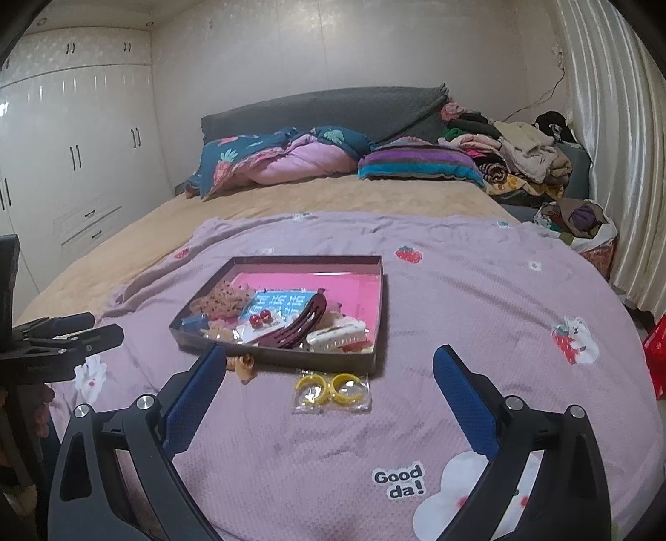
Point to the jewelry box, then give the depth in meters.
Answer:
(289, 361), 0.295 meters

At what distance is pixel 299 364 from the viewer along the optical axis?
295 millimetres

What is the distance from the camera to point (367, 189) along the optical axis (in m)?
1.04

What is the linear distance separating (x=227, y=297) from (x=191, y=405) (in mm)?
359

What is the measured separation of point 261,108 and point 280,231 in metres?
1.83

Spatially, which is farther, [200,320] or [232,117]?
[232,117]

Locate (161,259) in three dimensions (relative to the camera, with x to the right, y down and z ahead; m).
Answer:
(-0.515, -0.035, 0.663)

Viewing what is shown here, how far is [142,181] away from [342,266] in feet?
8.89

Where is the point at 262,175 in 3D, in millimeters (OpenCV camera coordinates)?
(-373, -508, 1293)

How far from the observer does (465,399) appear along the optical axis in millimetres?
77

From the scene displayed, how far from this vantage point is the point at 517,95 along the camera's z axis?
4.756ft

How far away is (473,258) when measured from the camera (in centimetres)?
47.1

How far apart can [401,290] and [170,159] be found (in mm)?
3001

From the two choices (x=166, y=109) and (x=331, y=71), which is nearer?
(x=331, y=71)

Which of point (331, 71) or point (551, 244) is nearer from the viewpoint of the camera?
point (551, 244)

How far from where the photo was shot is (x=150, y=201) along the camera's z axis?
220.6cm

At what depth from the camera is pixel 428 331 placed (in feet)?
1.08

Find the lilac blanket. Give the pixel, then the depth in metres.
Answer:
[481,294], 0.372 metres

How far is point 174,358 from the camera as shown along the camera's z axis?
32.1 centimetres
